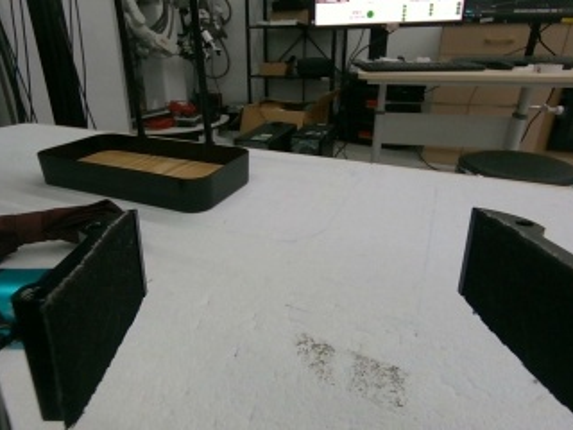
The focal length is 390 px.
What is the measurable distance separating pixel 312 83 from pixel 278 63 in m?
0.314

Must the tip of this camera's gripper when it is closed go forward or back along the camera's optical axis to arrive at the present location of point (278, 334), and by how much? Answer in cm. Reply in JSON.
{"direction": "forward", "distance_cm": 8.0}

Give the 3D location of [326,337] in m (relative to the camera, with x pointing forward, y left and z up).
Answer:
(0.192, -0.019, -0.060)

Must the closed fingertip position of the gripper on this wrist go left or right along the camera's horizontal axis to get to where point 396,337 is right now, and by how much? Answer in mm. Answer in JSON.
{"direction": "right", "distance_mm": 52}

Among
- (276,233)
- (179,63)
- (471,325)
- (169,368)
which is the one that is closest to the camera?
(169,368)

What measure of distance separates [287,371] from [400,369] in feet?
0.164

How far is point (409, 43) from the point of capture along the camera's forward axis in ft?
9.079

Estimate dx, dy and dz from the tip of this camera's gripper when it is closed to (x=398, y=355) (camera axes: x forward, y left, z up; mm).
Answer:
(70, -50, -58)

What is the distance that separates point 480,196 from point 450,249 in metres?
0.116

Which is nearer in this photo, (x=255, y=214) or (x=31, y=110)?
(x=255, y=214)

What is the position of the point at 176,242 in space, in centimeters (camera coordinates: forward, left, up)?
(27.4, 7.9, -2.0)

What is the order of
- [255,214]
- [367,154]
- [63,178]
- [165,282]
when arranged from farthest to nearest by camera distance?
[367,154] → [63,178] → [255,214] → [165,282]

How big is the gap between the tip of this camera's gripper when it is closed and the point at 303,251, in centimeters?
15.5

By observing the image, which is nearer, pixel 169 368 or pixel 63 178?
pixel 169 368

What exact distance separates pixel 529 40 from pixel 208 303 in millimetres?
1942

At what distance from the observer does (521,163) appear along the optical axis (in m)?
1.184

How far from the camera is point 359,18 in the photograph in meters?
1.620

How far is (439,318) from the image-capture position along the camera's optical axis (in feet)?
0.681

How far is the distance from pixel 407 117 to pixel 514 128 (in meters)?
0.440

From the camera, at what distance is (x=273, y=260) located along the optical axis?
256mm

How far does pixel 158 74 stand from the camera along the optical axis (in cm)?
293.3

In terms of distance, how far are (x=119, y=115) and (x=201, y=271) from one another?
7.357 ft

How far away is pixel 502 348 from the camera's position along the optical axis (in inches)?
7.41

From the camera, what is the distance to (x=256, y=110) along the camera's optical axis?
273.5cm

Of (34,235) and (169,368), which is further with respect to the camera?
(34,235)

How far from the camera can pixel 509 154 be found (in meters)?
1.253

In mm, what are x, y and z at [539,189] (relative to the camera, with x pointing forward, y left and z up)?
(377, -235, 24)
